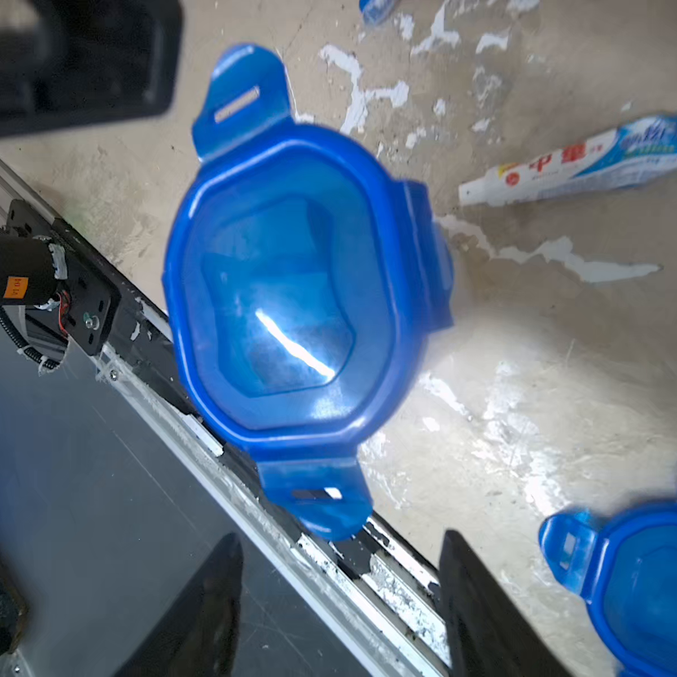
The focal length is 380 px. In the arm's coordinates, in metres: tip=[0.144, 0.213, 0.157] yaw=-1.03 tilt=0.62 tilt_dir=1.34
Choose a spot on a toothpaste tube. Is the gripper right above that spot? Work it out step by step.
Toothpaste tube: at (639, 151)
Where the gripper would land: (356, 534)
Offset right in the image ≈ 0.081 m
Offset up in the image ≈ 0.127 m
Image right, in the arm's axes = (cos(yaw), sin(yaw)) = (cos(-1.03), sin(-1.03)) = (0.515, -0.857)
Image up, in the arm's axes = (-sin(yaw), cos(yaw)) = (0.857, 0.515)
Move = offset right * image right + offset up * image up = 0.081 * (0.515, -0.857) + 0.127 * (0.857, 0.515) = (0.151, -0.004) m
Target = tip + move = (0.144, 0.213) + (0.151, -0.004) = (0.295, 0.209) m
Length of the move = sqrt(0.151^2 + (-0.004)^2) = 0.151 m
Lined up (within 0.02 m)? 0.151 >= 0.02, so no
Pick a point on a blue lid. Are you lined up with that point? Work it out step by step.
Blue lid: at (308, 271)
Where the gripper would land: (356, 534)
Offset right in the image ≈ -0.010 m
Offset up in the image ≈ 0.065 m
Image right, in the arm's axes = (cos(yaw), sin(yaw)) = (cos(-1.03), sin(-1.03)) = (0.515, -0.857)
Image up, in the arm's axes = (-sin(yaw), cos(yaw)) = (0.857, 0.515)
Move = offset right * image right + offset up * image up = -0.010 * (0.515, -0.857) + 0.065 * (0.857, 0.515) = (0.051, 0.042) m
Target = tip + move = (0.144, 0.213) + (0.051, 0.042) = (0.195, 0.255) m
Length of the move = sqrt(0.051^2 + 0.042^2) = 0.066 m
Lined up (within 0.02 m)? 0.066 >= 0.02, so no
